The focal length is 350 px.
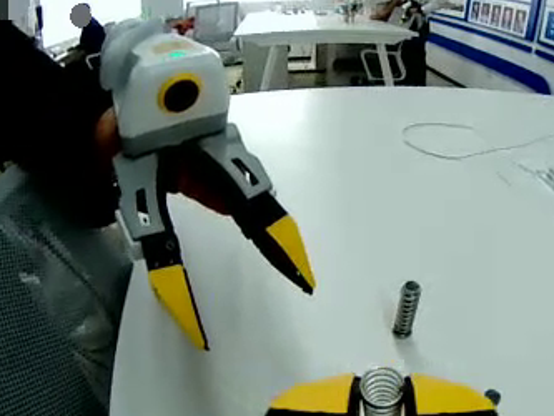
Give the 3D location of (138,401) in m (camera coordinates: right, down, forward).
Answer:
(-0.121, 0.146, 0.233)

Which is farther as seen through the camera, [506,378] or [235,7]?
[235,7]

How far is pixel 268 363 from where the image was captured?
0.256 meters

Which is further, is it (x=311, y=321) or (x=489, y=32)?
(x=489, y=32)

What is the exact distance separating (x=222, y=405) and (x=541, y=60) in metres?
3.029

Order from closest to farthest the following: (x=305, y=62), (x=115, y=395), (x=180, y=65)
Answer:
1. (x=180, y=65)
2. (x=115, y=395)
3. (x=305, y=62)

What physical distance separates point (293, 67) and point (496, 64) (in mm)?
2388

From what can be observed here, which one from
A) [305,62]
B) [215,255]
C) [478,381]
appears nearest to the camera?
[478,381]

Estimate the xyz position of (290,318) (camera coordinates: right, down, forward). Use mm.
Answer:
(8, 94, 290)

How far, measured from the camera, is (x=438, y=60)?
3.696 m

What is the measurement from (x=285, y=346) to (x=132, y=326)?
0.479 ft

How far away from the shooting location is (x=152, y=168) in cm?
21.7

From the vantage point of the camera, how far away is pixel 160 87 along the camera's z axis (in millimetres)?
187

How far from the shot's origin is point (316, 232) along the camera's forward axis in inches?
15.00

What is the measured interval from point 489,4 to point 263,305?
11.703 ft

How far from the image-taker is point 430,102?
734 mm

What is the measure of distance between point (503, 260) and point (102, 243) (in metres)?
0.427

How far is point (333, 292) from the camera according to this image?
0.309 metres

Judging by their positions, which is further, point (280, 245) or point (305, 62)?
point (305, 62)

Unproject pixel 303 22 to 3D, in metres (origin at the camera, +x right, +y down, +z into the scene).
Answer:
(0.120, -1.387, 2.388)

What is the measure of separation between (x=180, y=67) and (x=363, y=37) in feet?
6.978

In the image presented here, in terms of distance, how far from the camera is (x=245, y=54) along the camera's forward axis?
2694mm

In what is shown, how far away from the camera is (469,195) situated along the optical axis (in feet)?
1.350
